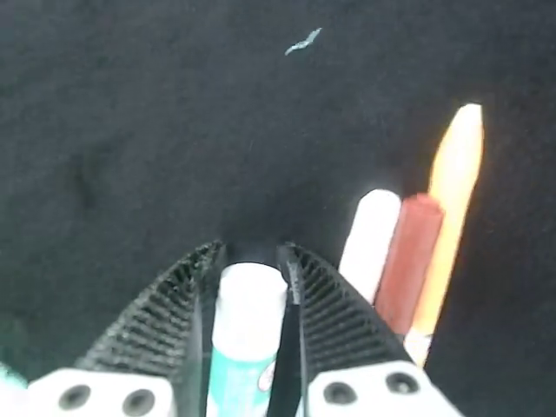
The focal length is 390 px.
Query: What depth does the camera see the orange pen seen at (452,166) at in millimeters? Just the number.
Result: 119
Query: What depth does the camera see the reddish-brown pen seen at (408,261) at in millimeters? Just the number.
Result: 122
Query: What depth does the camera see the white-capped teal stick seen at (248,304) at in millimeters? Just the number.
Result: 120
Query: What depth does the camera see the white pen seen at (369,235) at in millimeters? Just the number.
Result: 125
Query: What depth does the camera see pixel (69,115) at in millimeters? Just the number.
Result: 118
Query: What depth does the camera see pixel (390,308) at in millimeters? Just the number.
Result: 127
